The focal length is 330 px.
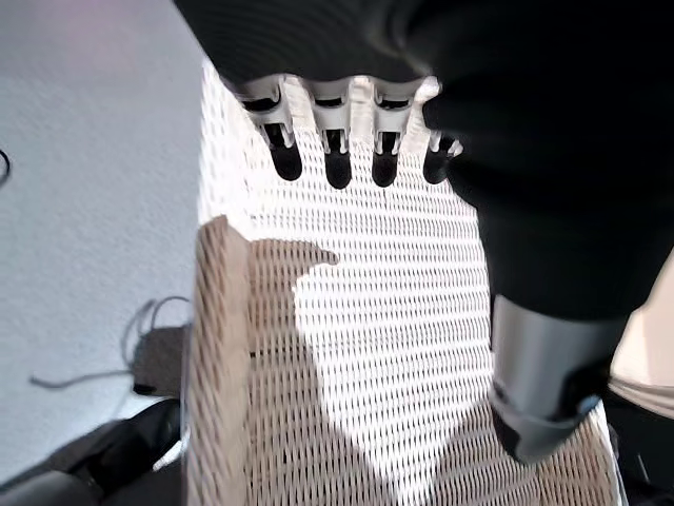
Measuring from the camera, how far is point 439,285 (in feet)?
1.010

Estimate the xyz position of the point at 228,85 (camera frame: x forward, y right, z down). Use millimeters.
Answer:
(90, -32, -50)

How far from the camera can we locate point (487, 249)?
7.3 centimetres

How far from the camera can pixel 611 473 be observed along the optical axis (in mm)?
266

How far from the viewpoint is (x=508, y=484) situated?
28.2 cm

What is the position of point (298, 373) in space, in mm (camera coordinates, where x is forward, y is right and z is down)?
(237, -33, 73)

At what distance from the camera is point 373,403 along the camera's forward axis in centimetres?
25.6

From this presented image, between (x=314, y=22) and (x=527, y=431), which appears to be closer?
(x=314, y=22)

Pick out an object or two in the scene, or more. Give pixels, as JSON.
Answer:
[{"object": "weave", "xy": [357, 316]}]

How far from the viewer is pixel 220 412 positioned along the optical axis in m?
0.167

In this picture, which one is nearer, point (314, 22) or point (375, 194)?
point (314, 22)

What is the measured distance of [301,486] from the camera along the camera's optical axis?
21.9 centimetres

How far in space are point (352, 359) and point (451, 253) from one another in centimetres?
14.6

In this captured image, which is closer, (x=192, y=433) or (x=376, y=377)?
(x=192, y=433)

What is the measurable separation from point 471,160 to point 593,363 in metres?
0.057

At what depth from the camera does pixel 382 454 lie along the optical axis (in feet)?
0.814

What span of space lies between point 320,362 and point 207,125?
0.173m

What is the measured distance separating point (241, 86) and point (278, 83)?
1.1 centimetres
